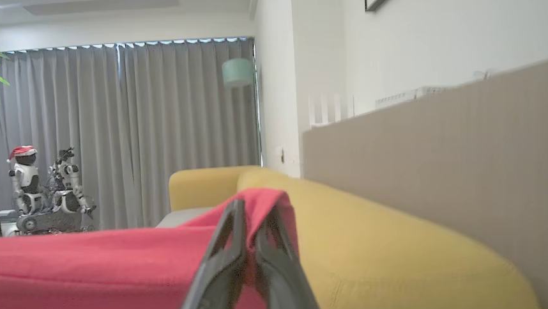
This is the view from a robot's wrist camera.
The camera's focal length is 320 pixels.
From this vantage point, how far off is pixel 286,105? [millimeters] I'd say 2015 mm.
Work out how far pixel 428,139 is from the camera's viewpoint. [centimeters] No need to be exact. The camera is 66 cm from pixel 428,139.
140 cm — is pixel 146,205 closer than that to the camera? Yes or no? no
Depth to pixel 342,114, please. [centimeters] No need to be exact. That's 170 cm.
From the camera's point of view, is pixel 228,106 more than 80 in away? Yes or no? yes
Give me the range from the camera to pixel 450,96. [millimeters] The camera is 592 mm from pixel 450,96.
